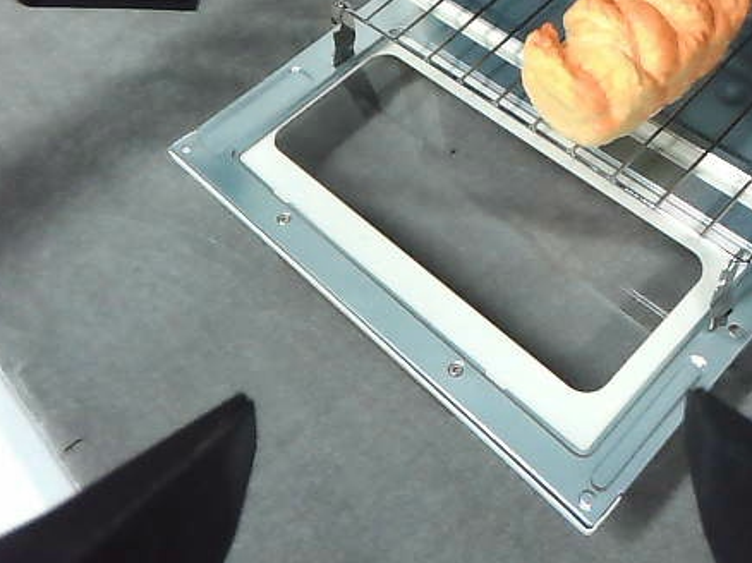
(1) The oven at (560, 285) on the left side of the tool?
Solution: Nope.
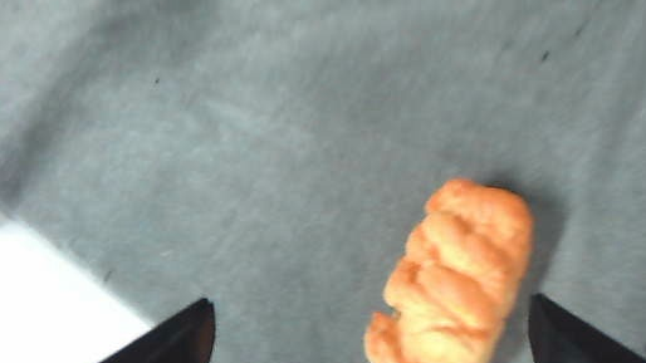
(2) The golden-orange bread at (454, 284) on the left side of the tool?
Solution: Nope.
